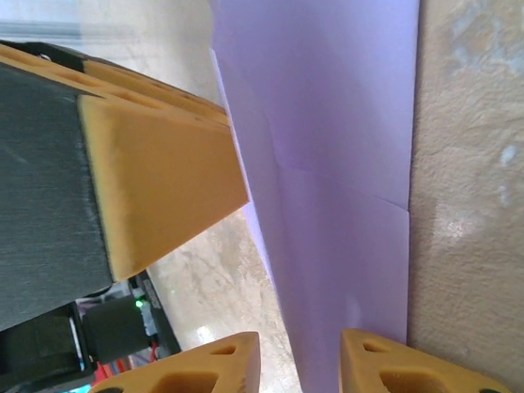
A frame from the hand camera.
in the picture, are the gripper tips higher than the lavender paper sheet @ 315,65 No
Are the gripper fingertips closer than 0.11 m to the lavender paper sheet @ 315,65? Yes
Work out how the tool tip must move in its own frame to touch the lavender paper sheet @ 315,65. Right: 0.003 m, then up: 0.065 m, then forward: 0.021 m
